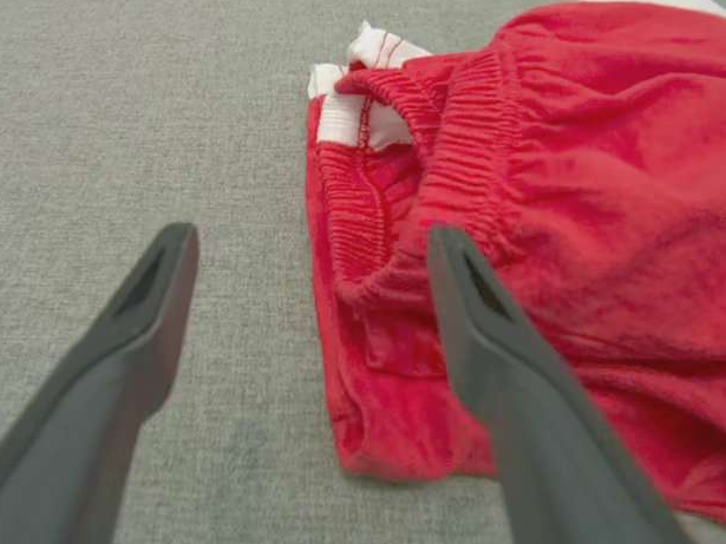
Q1. Which is the closer of the two, the spot at pixel (x=334, y=230) or the spot at pixel (x=197, y=503)?
A1. the spot at pixel (x=197, y=503)

Q2. Which is nearer to us in this shot, the spot at pixel (x=457, y=99) or the spot at pixel (x=293, y=209)?
A2. the spot at pixel (x=457, y=99)

Q3. In terms of distance from the camera, does the thick elastic waistband at (x=478, y=125) exceed the spot at pixel (x=189, y=41)? Write 1 for yes and 0 for no.
A3. 0

Q4. Of the spot at pixel (x=287, y=182) and the spot at pixel (x=668, y=345), which one is farther from the camera?
A4. the spot at pixel (x=287, y=182)

Q5. Between the spot at pixel (x=189, y=41) and the thick elastic waistband at (x=478, y=125), how far is it?
A5. 17.2 centimetres

